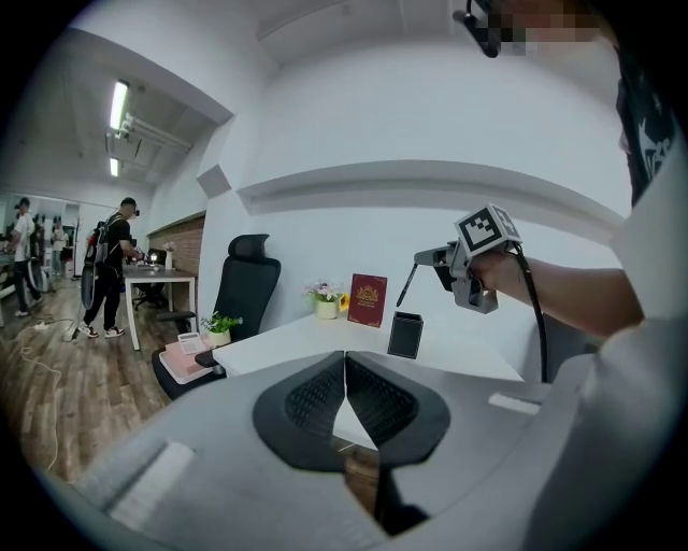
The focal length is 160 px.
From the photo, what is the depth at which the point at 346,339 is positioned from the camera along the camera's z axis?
1.756 ft

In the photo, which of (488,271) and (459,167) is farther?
(459,167)

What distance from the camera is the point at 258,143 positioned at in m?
0.91

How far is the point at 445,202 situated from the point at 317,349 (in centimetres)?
82.5

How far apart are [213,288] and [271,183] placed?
2.885 ft

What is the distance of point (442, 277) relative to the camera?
294 mm

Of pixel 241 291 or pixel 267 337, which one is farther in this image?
pixel 241 291

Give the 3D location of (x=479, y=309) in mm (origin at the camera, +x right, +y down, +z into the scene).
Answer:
(214, 56, 209)

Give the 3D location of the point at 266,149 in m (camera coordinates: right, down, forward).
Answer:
(-0.530, -0.848, 0.876)

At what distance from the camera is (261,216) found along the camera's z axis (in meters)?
1.07

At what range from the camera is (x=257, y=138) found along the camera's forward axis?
0.92 m

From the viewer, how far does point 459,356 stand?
42.7 centimetres

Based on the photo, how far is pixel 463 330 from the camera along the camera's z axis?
62.9 centimetres

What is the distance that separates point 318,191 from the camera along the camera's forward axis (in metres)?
0.90

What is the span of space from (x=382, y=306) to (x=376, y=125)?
86.6 centimetres

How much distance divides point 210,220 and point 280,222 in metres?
0.68

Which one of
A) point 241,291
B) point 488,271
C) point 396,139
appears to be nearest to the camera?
point 488,271

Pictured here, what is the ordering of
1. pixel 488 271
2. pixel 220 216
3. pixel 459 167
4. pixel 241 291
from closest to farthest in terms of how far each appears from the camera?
pixel 488 271 < pixel 459 167 < pixel 241 291 < pixel 220 216

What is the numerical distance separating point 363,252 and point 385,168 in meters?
0.42

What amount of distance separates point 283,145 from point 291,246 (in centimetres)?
65.0

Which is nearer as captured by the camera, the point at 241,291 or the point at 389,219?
the point at 389,219

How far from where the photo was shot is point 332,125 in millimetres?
704

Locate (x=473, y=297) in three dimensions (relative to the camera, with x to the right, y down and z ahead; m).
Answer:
(0.212, 0.039, 0.224)
